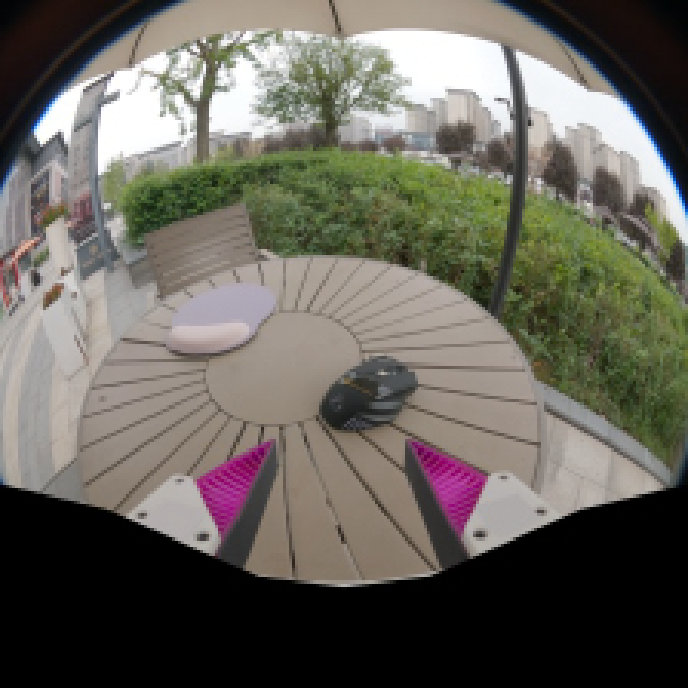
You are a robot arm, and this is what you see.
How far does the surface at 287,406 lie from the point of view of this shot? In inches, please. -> 13.4 inches
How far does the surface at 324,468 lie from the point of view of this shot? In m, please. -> 0.274 metres
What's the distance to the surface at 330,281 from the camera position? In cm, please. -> 60.5 centimetres
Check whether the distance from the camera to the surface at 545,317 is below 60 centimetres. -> nope
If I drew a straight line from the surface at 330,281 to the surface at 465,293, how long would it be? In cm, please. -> 126.9 centimetres
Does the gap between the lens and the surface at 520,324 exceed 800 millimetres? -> yep
